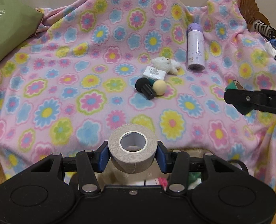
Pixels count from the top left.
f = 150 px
<question>Find the depth of the floral blanket located at (57,92).</question>
<answer>12.7 inches</answer>
<question>what's the real distance the spot at (157,88) to the floral blanket located at (57,92)</question>
<answer>9.7 inches</answer>
<question>For the spot at (62,76) and the spot at (39,168), whose distance to the camera is larger?</question>
<answer>the spot at (62,76)</answer>
<question>the spot at (70,41) or the spot at (204,122) nearer to camera</question>
<answer>the spot at (204,122)</answer>
<question>How far does the camera sit from the spot at (157,88)?</question>
<answer>13.8 inches</answer>
<question>The spot at (165,6) and the spot at (70,41): distance?</question>
<answer>14.4 inches</answer>
